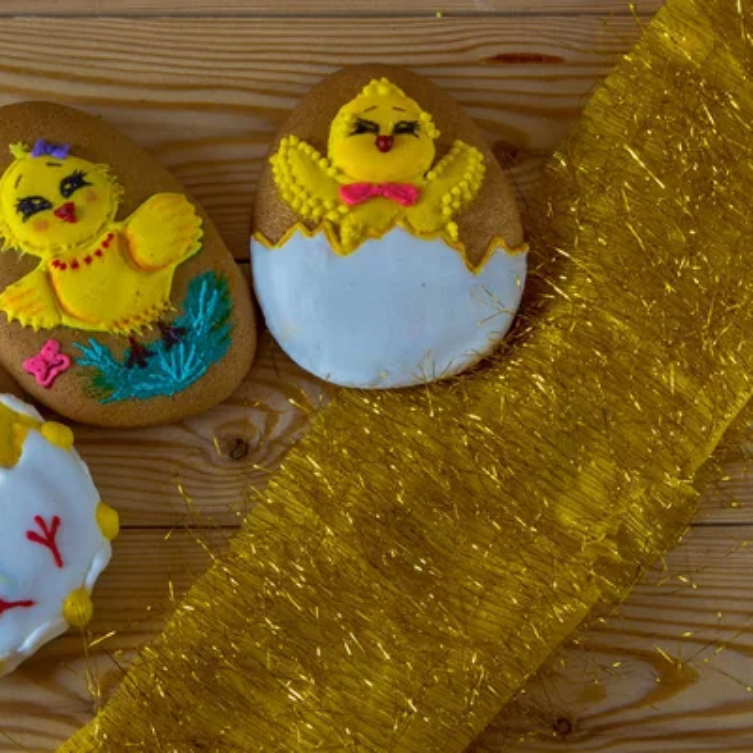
Pixel 543,85 to the teal grass icing @ 168,349, how far? Give it in m.
0.126

Camera distance of the teal grass icing @ 168,349? Give it in m.
0.364

How far is the pink bow tie from me, looking through this camera? Give it in m.
0.369

Between the pink bow tie @ 383,191 and pixel 80,181, what's the distance? Give it in m.
0.075

If you stretched a string from pixel 435,217 straight to pixel 398,627, how long would it be? Give it in m.
0.101

